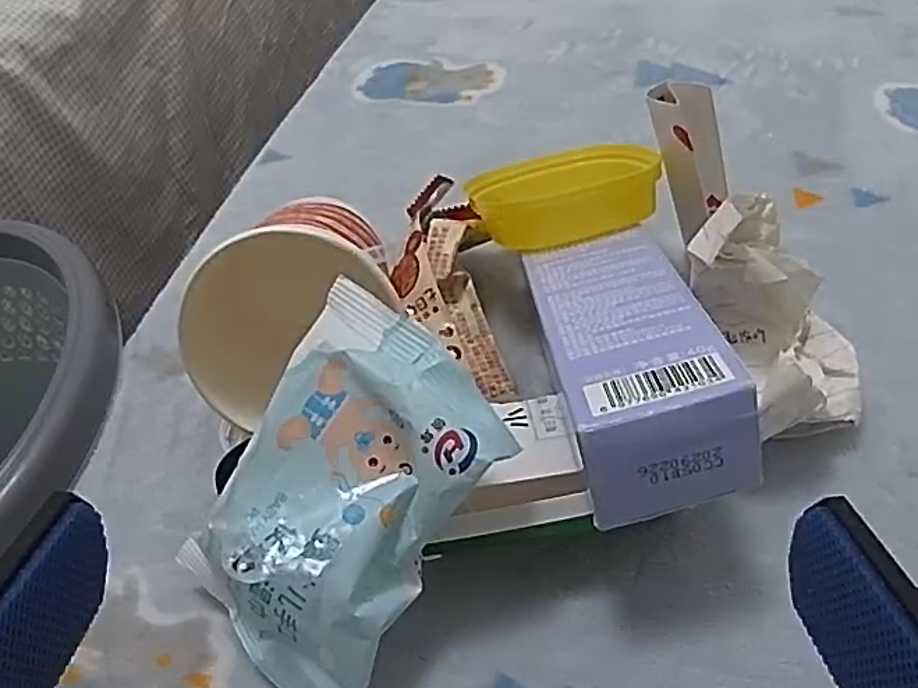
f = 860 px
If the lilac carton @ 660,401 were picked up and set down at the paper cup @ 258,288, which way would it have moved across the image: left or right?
left

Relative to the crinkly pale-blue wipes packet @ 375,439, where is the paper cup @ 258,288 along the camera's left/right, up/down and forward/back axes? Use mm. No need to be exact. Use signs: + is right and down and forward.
(-39, -38, 36)

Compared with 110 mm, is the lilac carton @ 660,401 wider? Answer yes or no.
no

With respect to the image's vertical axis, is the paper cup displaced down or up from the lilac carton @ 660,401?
up

